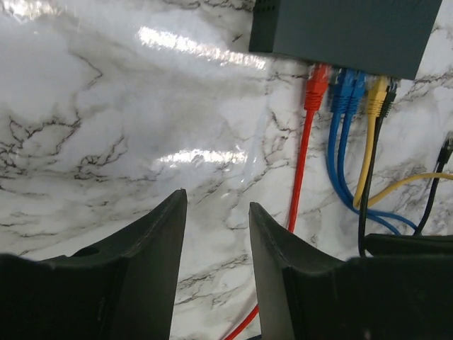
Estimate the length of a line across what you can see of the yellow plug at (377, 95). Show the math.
True size ≈ 1.5 cm
Opposite edges: (368, 92), (384, 98)
Size in pixels = √((384 - 368)² + (98 - 92)²) = 17 px
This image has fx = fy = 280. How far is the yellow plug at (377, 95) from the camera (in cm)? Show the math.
Depth = focal length × true size / size in pixels = 280 × 1.5 / 17 = 24.7 cm
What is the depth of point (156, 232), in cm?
9.8
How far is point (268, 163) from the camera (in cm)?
22.3
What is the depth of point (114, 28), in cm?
13.8
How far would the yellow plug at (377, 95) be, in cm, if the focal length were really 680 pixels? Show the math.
Depth = focal length × true size / size in pixels = 680 × 1.5 / 17 = 60.0 cm
